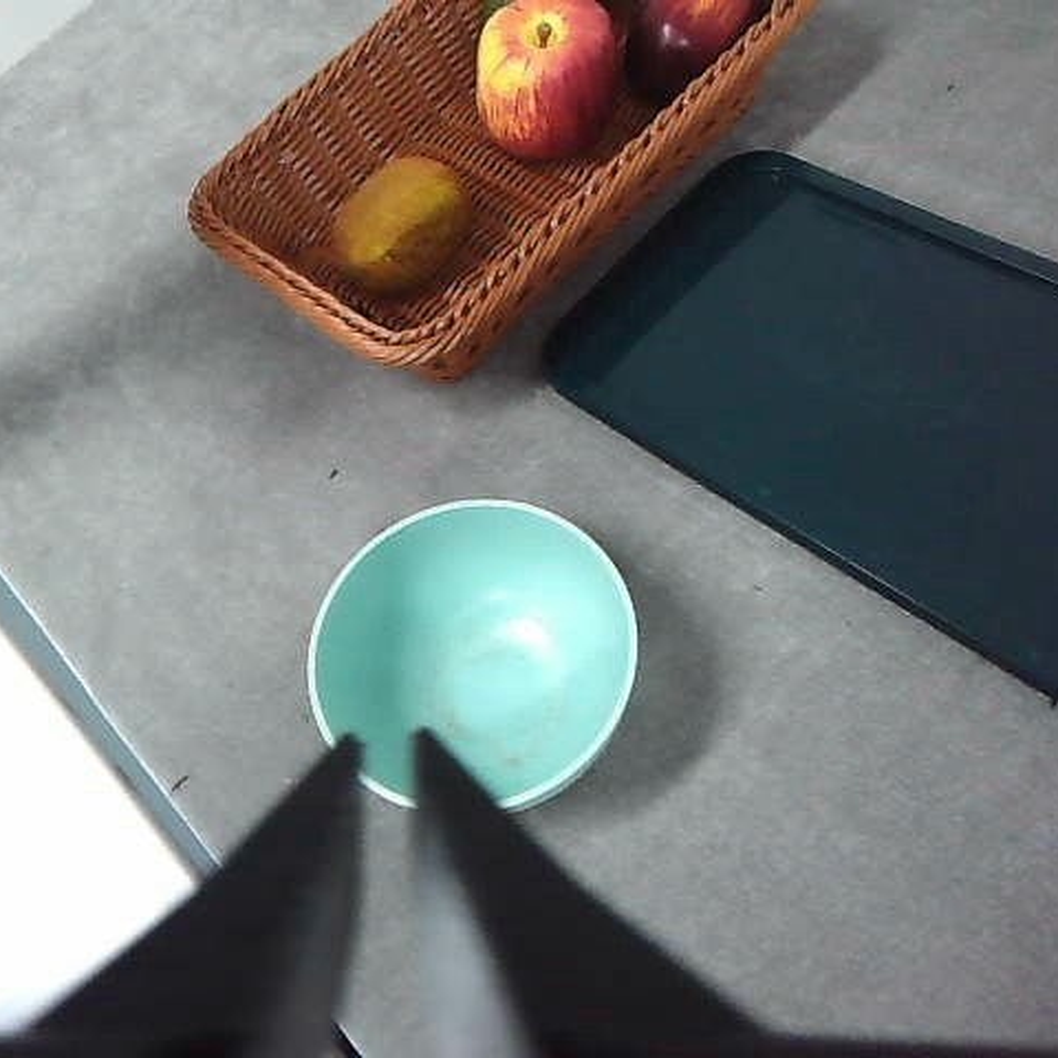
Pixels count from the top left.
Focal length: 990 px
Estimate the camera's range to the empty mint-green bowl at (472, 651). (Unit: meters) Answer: 0.411 m.
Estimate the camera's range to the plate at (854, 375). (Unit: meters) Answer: 0.416 m.
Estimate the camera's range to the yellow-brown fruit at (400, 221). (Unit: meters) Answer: 0.469 m.
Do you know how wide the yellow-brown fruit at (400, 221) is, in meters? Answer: 0.072 m.
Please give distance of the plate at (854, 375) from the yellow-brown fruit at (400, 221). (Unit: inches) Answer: 8.3 in.
